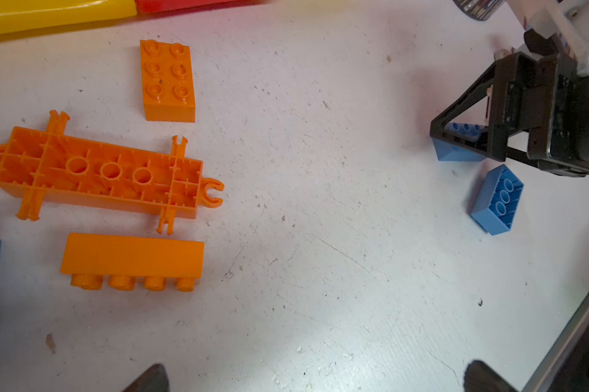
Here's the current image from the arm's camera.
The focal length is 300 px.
Would the blue brick @ (493, 211) have a bigger row number than the orange brick @ (164, 58) in an image array where row 0 is the top?
A. yes B. no
A

Which side of the frame, right or left, is free of the blue brick @ (493, 211)?
A. left B. right
A

Which side of the gripper, from the camera's view, would an incorrect description put the jagged orange assembly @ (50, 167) on, left or right?
A. left B. right
B

In a photo editor, should I drag the jagged orange assembly right or left to bring it horizontally closer to the orange brick @ (164, 58)?
A. right B. left
A

If objects in the photo were listed from top to bottom, which of the orange brick @ (164, 58) or the blue brick @ (493, 211) would come earlier?
A. the orange brick B. the blue brick
A

Towing the jagged orange assembly and the blue brick @ (493, 211) away from the lens together, is the jagged orange assembly the trailing one?
A. yes B. no
A

